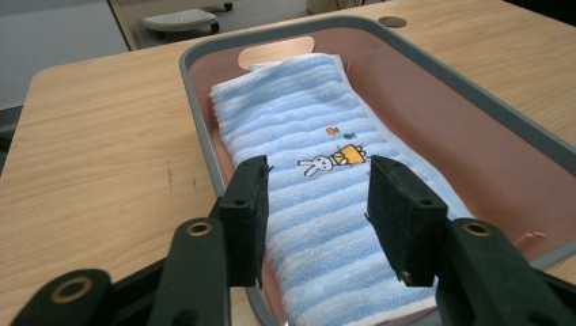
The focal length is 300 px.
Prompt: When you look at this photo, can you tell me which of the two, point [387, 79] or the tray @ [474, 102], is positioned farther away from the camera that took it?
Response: Point [387, 79] is more distant.

